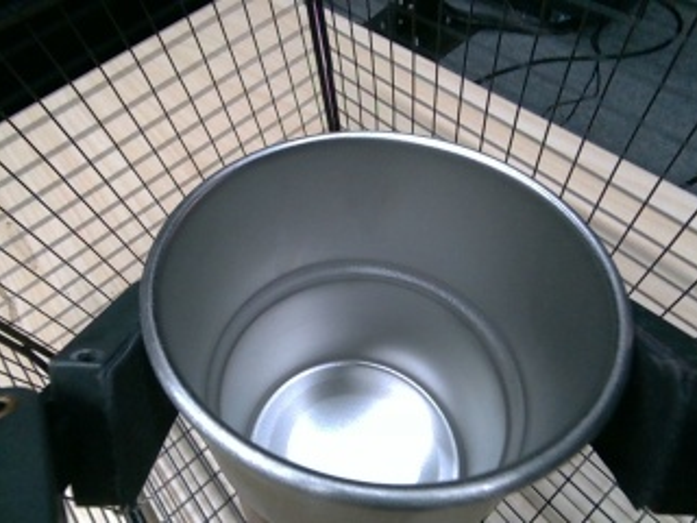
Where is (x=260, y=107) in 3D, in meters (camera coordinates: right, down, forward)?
(-0.067, -0.116, 0.354)

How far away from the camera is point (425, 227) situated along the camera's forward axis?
0.352 feet

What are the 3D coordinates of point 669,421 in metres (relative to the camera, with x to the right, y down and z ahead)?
(0.043, 0.021, 0.065)

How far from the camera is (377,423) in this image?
0.409 feet

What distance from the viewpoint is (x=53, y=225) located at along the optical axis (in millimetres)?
316

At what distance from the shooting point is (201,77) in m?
0.392

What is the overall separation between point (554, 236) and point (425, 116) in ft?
0.881

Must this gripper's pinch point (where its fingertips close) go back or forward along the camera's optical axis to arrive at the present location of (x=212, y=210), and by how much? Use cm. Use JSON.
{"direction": "back", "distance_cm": 2.7}

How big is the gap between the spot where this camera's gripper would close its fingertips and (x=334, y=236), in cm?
1.3

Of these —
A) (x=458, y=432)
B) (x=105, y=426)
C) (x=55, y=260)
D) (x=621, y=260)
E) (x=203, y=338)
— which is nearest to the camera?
(x=105, y=426)

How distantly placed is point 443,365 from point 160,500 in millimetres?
165

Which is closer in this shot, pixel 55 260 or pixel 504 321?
pixel 504 321

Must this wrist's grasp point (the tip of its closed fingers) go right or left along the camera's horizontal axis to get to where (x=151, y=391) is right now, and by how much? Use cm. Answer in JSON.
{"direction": "left", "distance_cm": 3.3}

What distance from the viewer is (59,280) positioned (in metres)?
0.290

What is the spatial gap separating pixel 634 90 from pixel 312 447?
1.516 m

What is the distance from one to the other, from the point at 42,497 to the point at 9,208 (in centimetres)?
36.4

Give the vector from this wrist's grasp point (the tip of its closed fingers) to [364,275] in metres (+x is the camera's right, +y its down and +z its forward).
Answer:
(0.002, -0.003, 0.009)

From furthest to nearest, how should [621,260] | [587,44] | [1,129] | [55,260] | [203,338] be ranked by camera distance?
[587,44]
[1,129]
[55,260]
[621,260]
[203,338]

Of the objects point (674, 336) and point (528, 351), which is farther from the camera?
point (528, 351)

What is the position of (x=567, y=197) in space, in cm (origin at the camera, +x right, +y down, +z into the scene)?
(12.8, -3.8, 28.6)

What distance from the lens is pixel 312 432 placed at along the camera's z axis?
12.3 centimetres

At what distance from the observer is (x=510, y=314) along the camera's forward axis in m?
0.101

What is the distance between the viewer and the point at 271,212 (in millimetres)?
97

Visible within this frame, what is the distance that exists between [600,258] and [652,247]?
221mm

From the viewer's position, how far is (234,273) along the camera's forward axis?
3.81 inches

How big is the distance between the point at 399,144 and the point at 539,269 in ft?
0.119

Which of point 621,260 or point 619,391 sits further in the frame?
point 621,260
